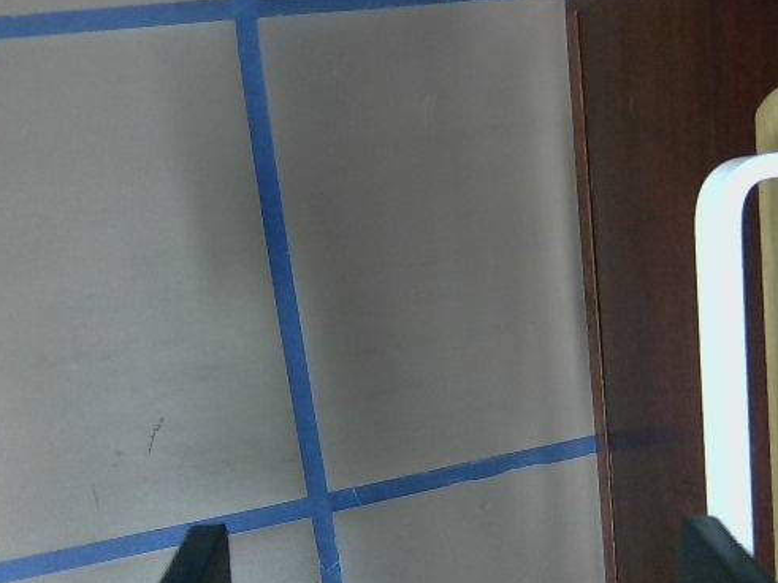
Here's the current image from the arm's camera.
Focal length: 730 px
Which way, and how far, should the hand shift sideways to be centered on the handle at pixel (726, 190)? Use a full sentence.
Compared with the fingertips, the handle at pixel (726, 190) sits off to the side by 8.4 cm to the right.
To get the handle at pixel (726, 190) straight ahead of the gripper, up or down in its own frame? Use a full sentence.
For pointing at the handle at pixel (726, 190), the required vertical shift in the gripper frame is up.
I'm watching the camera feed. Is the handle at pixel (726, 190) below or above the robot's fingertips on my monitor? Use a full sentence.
In the frame, the handle at pixel (726, 190) is above the robot's fingertips.
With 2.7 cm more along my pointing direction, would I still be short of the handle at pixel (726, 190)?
Yes.
